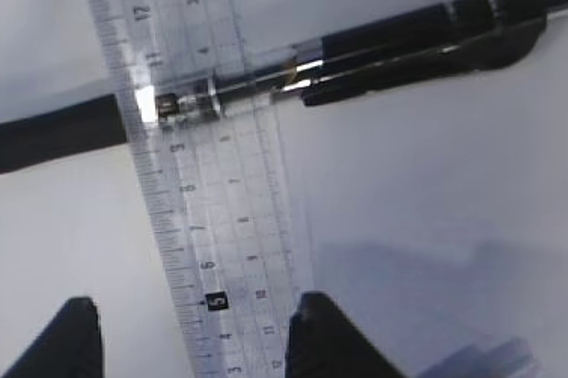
(1) Say how the jaws should travel, in their own frame, to arrive at the black pen seen at (241,94). Use mm. Number only. Count left and down and forward as positive.
Solution: [-12, -21, 49]
